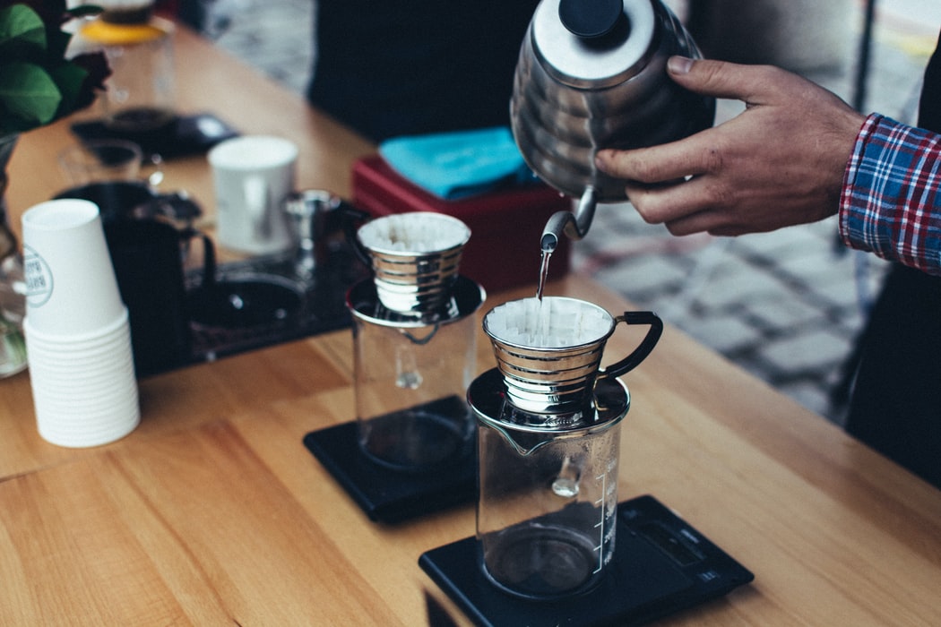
Prompt: Tell me the distance from the viewpoint to the teal cloth. Measure in feet. Number only.
Response: 4.8

Prompt: Which object has the greater depth, the pour-over dripper at (559,353) or the digital kitchen scale at (391,482)?
Response: digital kitchen scale

Prompt: The spot at (52,321) or the red case: which one is farther away from the camera?
Response: red case

Prompt: How much distance separates the camera from the spot at (437,166)? Measure in feet. Number only.
Response: 4.8

Prompt: Work out how far the spot at (30,505) is from the camera's viewpoint. Measure in feet. Number only.
Response: 3.7

Prompt: how far the digital kitchen scale at (391,482) from the red case at (485,219)
Measure in feet. Number only.
Response: 1.2

Prompt: Would the spot at (328,117) be more than 9.1ft from the camera in this shot?
Response: No.

